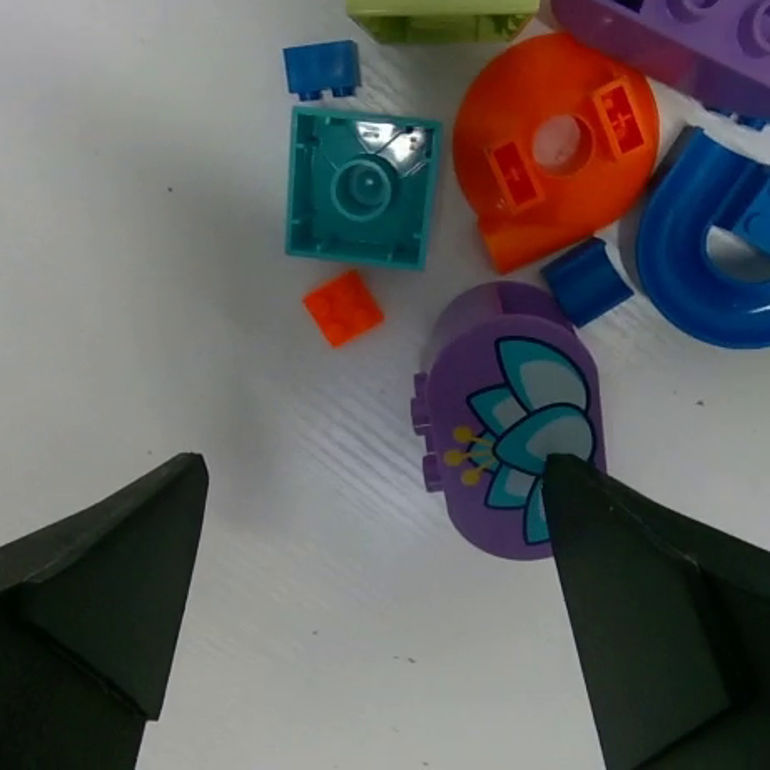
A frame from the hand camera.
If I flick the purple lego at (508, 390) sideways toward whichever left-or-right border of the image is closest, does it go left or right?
Right

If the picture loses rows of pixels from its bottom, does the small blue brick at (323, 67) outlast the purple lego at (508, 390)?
Yes

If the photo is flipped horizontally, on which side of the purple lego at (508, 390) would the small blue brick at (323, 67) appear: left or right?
Right

